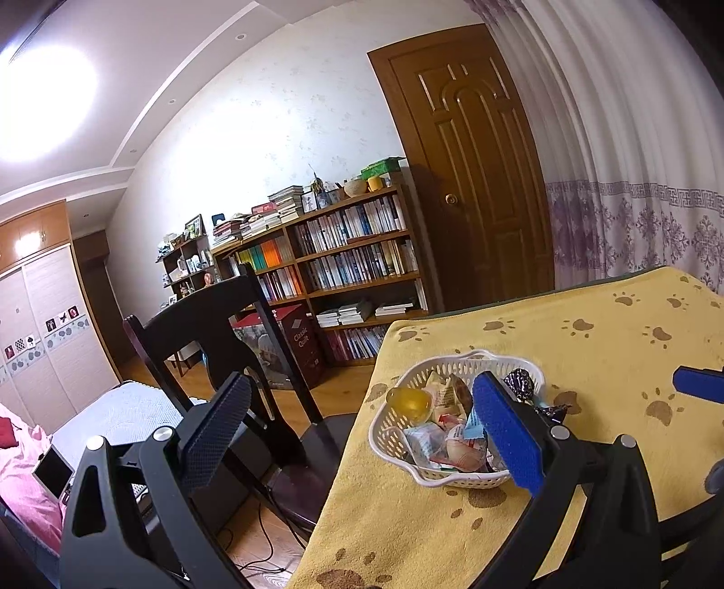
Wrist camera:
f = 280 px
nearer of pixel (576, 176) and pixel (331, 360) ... pixel (576, 176)
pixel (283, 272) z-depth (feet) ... 6.6
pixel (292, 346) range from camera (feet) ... 5.7
